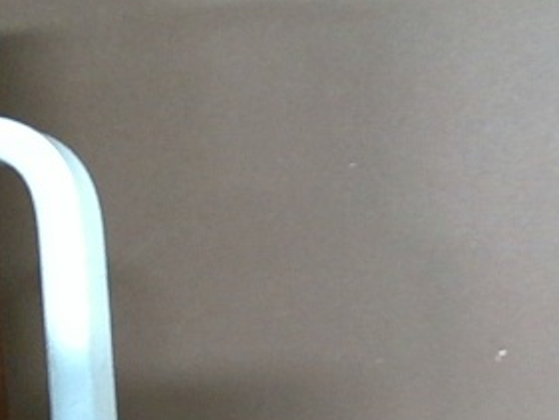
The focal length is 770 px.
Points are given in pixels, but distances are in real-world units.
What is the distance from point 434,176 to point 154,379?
12.8 cm

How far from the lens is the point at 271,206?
0.939 ft

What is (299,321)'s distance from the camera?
0.925ft

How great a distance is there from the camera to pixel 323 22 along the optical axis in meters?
0.29

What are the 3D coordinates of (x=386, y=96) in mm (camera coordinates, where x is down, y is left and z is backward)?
(-41, -40, -281)

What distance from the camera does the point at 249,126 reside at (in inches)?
11.39

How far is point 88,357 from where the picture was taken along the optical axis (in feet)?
0.45

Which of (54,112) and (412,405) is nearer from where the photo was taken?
(412,405)

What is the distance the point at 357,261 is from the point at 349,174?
0.105 ft

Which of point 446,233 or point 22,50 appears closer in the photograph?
point 446,233

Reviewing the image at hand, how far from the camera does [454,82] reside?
0.910 ft

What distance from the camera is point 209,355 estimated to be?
0.29 meters

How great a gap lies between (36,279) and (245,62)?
113 mm

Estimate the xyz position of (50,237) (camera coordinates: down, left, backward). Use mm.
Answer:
(5, 40, -142)

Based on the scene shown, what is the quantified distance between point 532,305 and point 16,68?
0.692 feet

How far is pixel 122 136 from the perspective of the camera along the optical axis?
0.976 feet

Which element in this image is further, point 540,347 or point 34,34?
point 34,34

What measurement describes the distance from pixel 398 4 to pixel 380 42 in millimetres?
15

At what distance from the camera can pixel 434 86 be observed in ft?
0.91

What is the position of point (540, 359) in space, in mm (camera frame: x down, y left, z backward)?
(54, -94, -266)

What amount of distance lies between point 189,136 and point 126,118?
0.03m
